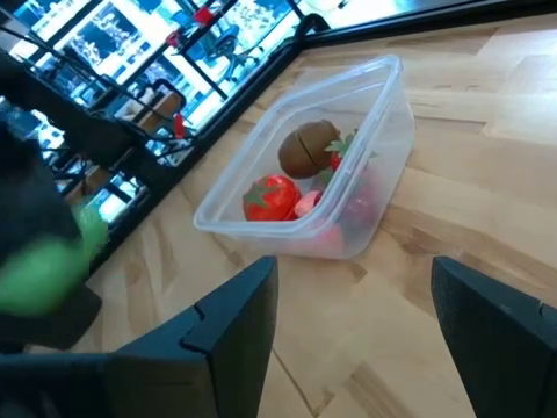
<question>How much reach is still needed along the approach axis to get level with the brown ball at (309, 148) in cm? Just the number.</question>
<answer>24.2</answer>
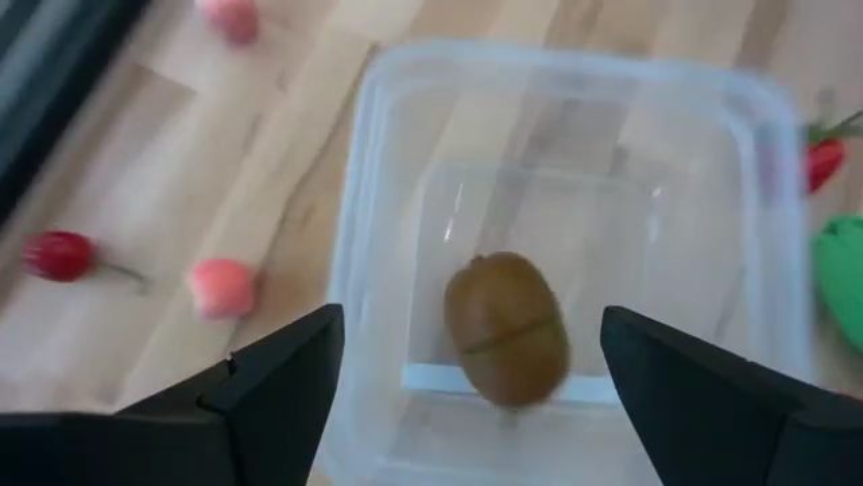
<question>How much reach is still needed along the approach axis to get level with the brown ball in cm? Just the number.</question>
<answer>5.4</answer>
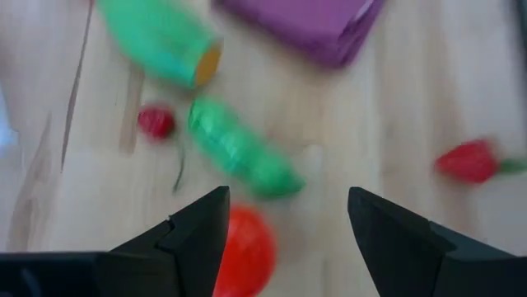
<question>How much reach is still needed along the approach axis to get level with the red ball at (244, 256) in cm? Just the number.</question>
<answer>1.6</answer>
